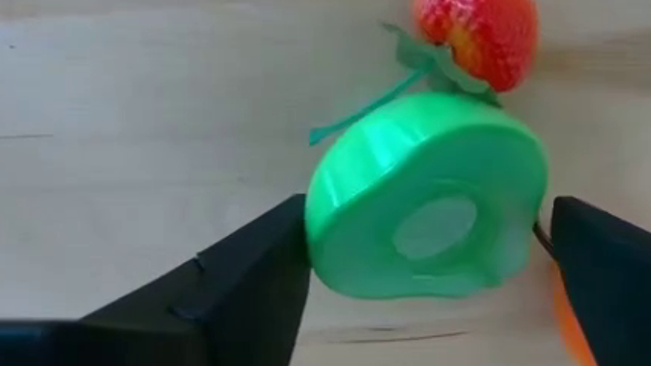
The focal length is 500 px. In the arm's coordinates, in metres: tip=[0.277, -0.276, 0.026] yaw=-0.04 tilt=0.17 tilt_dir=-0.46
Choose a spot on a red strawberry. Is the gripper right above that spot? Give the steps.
Red strawberry: at (476, 26)
Going straight down, the gripper lands at: (431, 218)
Gap right in the image ≈ 0.008 m
Gap up in the image ≈ 0.041 m
Image right, in the arm's axes = (cos(yaw), sin(yaw)) = (cos(-0.04), sin(-0.04)) = (0.999, -0.040)
Image up, in the arm's axes = (-sin(yaw), cos(yaw)) = (0.040, 0.999)
Move = gap right × image right + gap up × image up = 0.008 × (0.999, -0.040) + 0.041 × (0.040, 0.999) = (0.010, 0.041) m
New position = tip + move = (0.277, -0.276) + (0.010, 0.041) = (0.287, -0.235) m
Length of the move = √(0.010² + 0.041²) = 0.042 m
Lined up (within 0.02 m)? 0.042 ≥ 0.02, so no
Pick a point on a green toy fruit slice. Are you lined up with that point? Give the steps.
Green toy fruit slice: at (426, 212)
Going straight down, the gripper lands at: (431, 218)
Gap right in the image ≈ -0.004 m
Gap up in the image ≈ 0.009 m
Image right, in the arm's axes = (cos(yaw), sin(yaw)) = (cos(-0.04), sin(-0.04)) = (0.999, -0.040)
Image up, in the arm's axes = (-sin(yaw), cos(yaw)) = (0.040, 0.999)
Move = gap right × image right + gap up × image up = -0.004 × (0.999, -0.040) + 0.009 × (0.040, 0.999) = (-0.004, 0.009) m
New position = tip + move = (0.277, -0.276) + (-0.004, 0.009) = (0.273, -0.267) m
Length of the move = √((-0.004)² + 0.009²) = 0.010 m
Lined up (within 0.02 m)? 0.010 < 0.02, so yes
